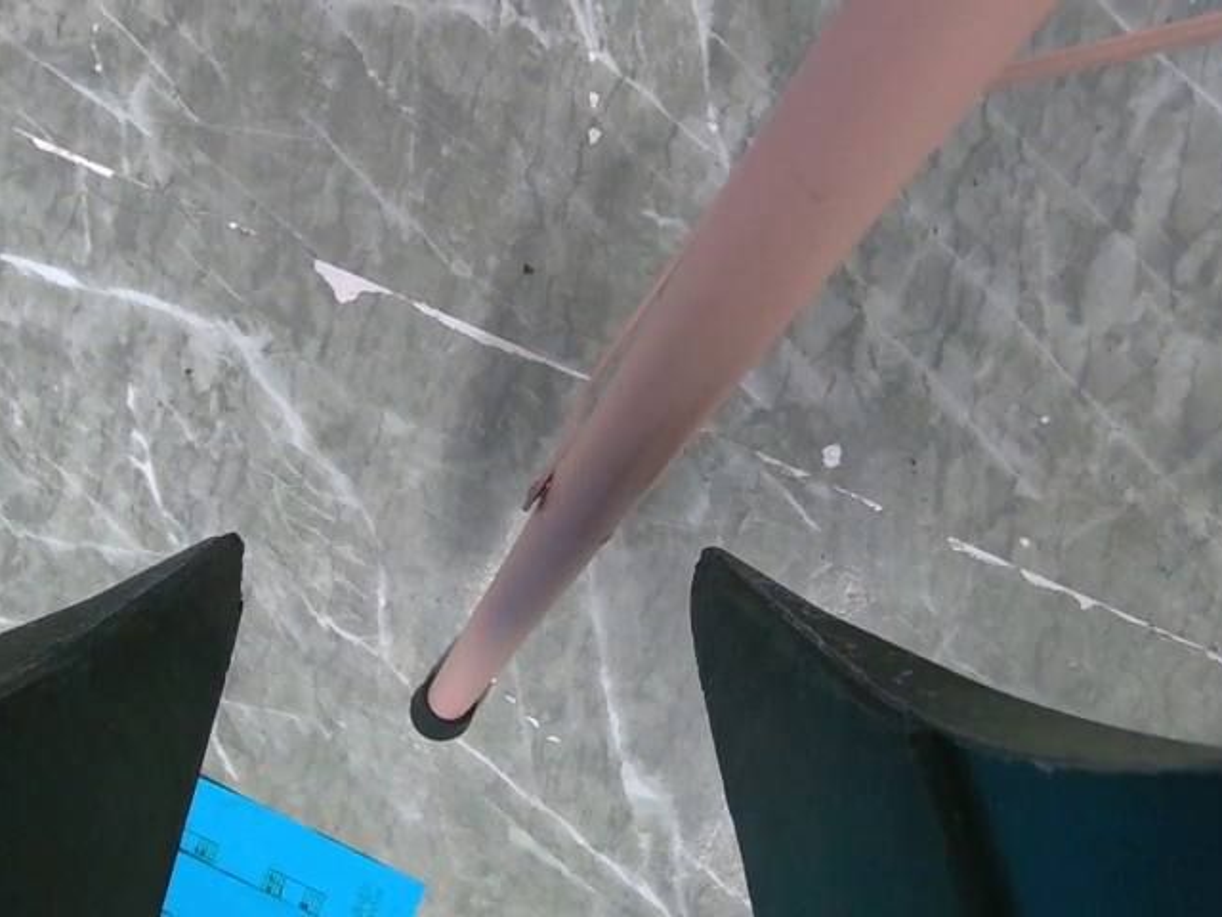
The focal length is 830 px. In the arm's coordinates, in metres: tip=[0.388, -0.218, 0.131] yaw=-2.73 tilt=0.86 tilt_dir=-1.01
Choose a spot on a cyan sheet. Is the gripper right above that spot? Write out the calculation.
Cyan sheet: pixel (264, 870)
Where the gripper would land: (542, 506)
Error right in the image ~ -0.098 m
Error up in the image ~ -0.131 m
Image right, in the arm's axes = (cos(yaw), sin(yaw)) = (cos(-2.73), sin(-2.73)) = (-0.916, -0.400)
Image up, in the arm's axes = (-sin(yaw), cos(yaw)) = (0.400, -0.916)
Move = error right * image right + error up * image up = -0.098 * (-0.916, -0.400) + (-0.131) * (0.400, -0.916) = (0.037, 0.159) m
Target = tip + move = (0.388, -0.218) + (0.037, 0.159) = (0.425, -0.059) m
Length of the move = sqrt(0.037**2 + 0.159**2) = 0.163 m
Lined up (within 0.02 m)? 0.163 >= 0.02, so no
